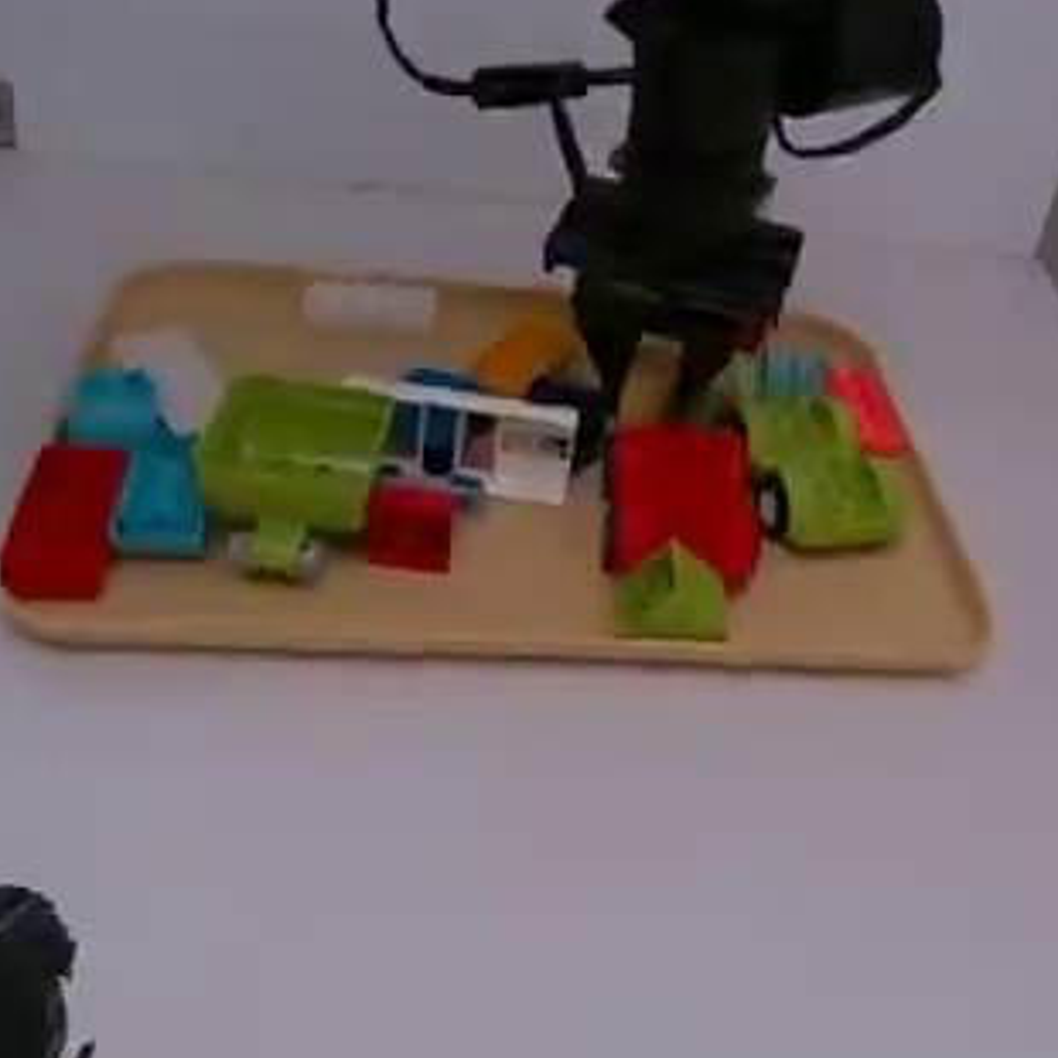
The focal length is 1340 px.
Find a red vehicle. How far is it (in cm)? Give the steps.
Location: (677, 482)
Edges: (609, 510), (755, 510)
Apparent size = 755 - 609 = 146 px
Physical size ≈ 6.0 cm
Depth = focal length * physical size / apparent size = 1340 * 6.0 / 146 = 55.1 cm
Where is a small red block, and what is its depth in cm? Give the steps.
Location: (56, 561)
Edges: (15, 514), (109, 531)
Apparent size = sqrt((109 - 15)^2 + (531 - 514)^2) = 96 px
Physical size ≈ 3.3 cm
Depth = focal length * physical size / apparent size = 1340 * 3.3 / 96 = 46.1 cm
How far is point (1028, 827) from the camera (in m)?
0.48
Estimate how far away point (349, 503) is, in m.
0.50
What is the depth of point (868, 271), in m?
0.82
